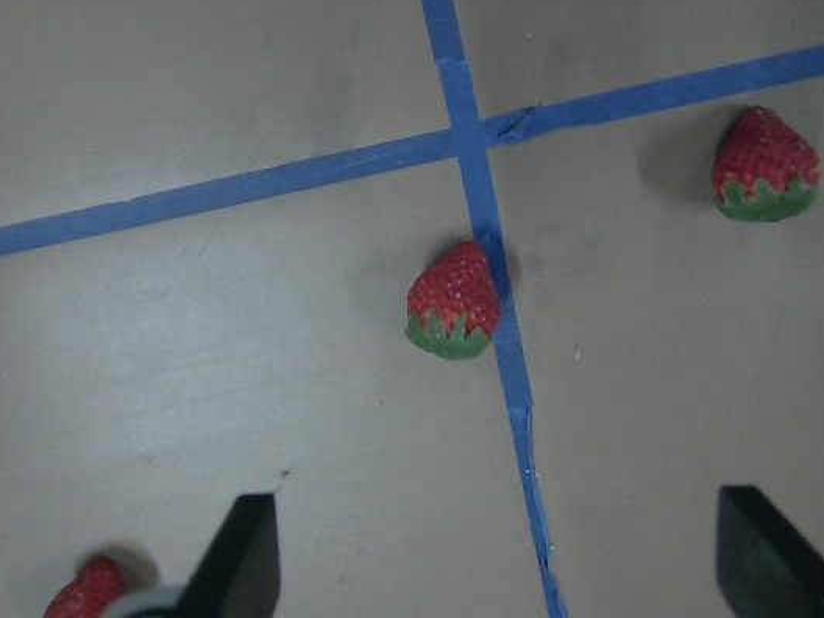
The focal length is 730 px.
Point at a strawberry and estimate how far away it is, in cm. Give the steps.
Position in the image: (454, 309)
Edge pixels: (454, 247), (454, 358)
Size in the image = 358 − 247 = 111 px
Physical size ≈ 3.7 cm
Depth = focal length × physical size ÷ size in the image = 730 × 3.7 ÷ 111 = 24.3 cm
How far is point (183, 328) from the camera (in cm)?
26.0
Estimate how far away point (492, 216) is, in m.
0.251
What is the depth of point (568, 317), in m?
0.261
